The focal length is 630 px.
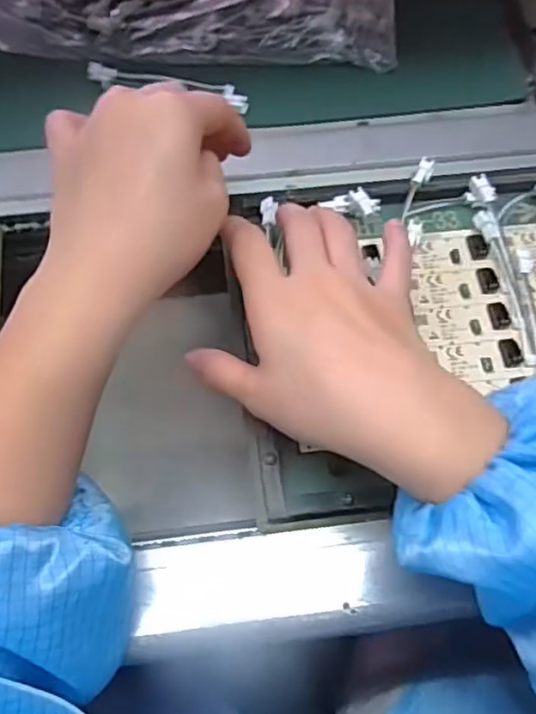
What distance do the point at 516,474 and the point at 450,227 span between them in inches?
8.54

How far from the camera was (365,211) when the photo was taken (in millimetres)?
384

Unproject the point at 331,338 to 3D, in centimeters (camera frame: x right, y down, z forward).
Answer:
(2.6, -0.7, 26.6)

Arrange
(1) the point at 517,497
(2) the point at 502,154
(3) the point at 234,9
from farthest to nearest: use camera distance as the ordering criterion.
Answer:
(3) the point at 234,9
(2) the point at 502,154
(1) the point at 517,497

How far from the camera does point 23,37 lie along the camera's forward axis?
0.441 meters

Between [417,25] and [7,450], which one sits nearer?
[7,450]

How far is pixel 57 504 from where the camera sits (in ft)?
0.845

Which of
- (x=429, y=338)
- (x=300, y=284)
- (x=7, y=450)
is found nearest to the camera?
(x=7, y=450)

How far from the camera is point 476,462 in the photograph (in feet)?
0.767

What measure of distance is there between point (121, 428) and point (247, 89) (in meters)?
0.250

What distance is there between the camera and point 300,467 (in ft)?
1.082

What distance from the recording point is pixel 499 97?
17.38 inches

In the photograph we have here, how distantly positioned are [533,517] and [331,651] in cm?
40.1

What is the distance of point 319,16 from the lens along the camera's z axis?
17.98 inches

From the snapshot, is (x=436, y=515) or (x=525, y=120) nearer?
(x=436, y=515)

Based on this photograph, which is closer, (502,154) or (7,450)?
(7,450)

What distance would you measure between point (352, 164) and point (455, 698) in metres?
0.385

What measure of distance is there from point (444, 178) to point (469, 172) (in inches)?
0.63

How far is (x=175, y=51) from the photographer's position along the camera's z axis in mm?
453

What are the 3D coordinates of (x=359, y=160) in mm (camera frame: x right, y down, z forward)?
(57, -122, 405)

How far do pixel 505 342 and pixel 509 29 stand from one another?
25.1 cm

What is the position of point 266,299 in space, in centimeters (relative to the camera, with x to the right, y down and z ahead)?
(-0.1, -2.5, 28.7)

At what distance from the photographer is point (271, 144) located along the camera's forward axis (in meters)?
0.415
